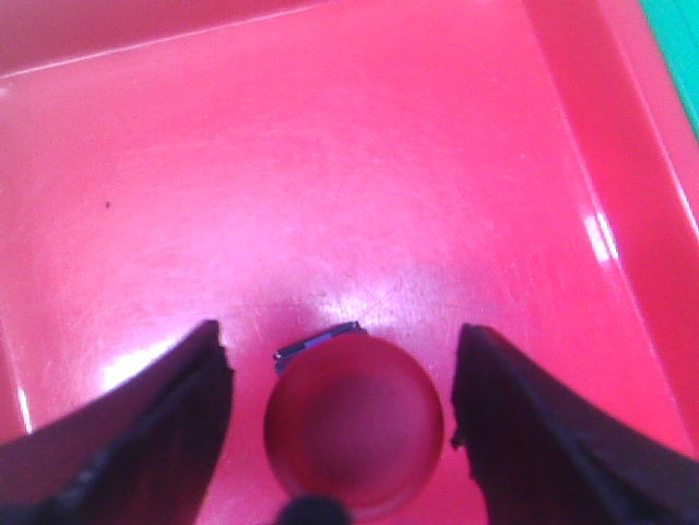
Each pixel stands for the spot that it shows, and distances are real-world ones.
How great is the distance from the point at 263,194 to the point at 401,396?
107mm

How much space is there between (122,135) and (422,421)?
0.149 metres

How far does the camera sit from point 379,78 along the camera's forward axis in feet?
0.679

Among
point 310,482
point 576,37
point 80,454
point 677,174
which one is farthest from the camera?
point 576,37

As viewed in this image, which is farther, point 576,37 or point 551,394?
point 576,37

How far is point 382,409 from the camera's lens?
108mm

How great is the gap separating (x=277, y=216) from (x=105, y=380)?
0.079 meters

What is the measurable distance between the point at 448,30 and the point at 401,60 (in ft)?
0.077

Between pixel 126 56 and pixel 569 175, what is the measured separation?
0.172 metres

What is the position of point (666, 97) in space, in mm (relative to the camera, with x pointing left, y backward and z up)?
(-105, -179, 47)

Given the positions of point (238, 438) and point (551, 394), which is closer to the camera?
point (551, 394)

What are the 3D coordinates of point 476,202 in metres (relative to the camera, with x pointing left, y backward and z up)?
(-0.048, -0.202, 0.013)

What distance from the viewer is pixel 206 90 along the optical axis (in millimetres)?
200

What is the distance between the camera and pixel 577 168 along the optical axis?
207 millimetres

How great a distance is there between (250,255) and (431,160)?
7.6cm

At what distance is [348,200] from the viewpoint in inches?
7.78

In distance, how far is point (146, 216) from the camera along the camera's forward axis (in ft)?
0.623

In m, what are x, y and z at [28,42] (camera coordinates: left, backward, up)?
(0.112, -0.188, 0.068)

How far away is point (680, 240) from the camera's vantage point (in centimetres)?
17.7

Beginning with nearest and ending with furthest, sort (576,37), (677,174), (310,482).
(310,482)
(677,174)
(576,37)

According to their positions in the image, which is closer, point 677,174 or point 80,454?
point 80,454

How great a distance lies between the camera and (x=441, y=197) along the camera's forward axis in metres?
0.201

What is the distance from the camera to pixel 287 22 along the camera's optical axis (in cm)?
20.7
